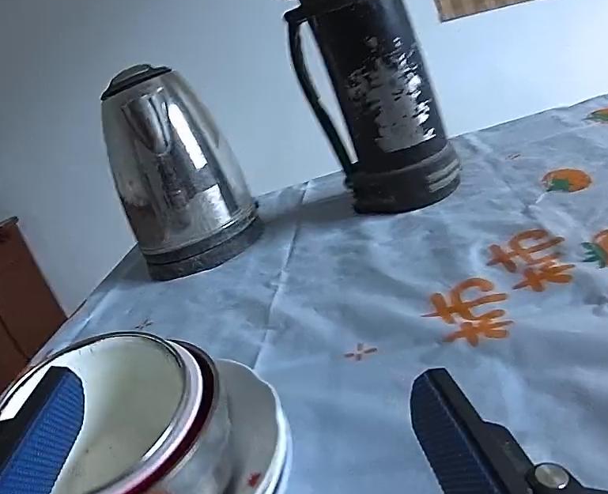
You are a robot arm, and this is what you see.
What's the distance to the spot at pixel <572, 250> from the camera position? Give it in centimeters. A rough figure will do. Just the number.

33

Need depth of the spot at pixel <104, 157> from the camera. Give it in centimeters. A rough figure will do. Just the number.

196

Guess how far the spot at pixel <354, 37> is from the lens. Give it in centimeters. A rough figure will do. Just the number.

45

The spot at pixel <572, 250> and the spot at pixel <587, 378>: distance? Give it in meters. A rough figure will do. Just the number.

0.14

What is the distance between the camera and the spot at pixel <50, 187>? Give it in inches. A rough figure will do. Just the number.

81

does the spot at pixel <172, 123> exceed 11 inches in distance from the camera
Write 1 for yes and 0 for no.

1

